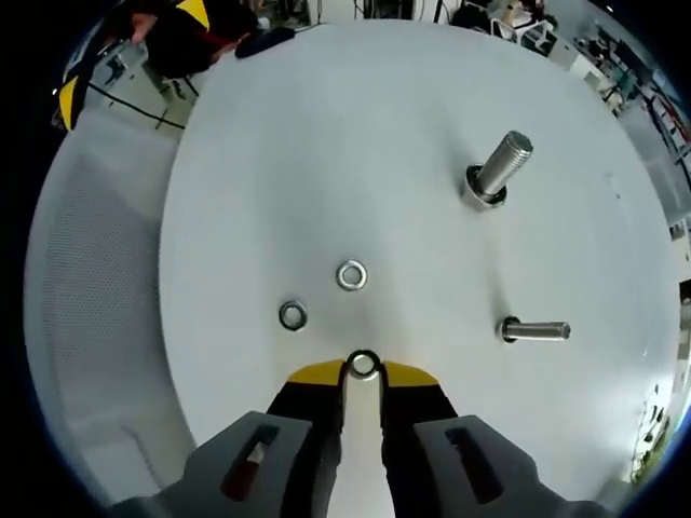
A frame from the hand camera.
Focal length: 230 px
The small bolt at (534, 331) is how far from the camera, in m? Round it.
0.10 metres

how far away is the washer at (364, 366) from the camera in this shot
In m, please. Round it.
0.13 metres

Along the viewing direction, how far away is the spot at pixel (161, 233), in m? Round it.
0.16 metres

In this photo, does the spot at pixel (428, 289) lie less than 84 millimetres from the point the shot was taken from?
no

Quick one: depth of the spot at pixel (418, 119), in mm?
173 millimetres

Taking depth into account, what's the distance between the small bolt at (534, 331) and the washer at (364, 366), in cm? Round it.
10 centimetres

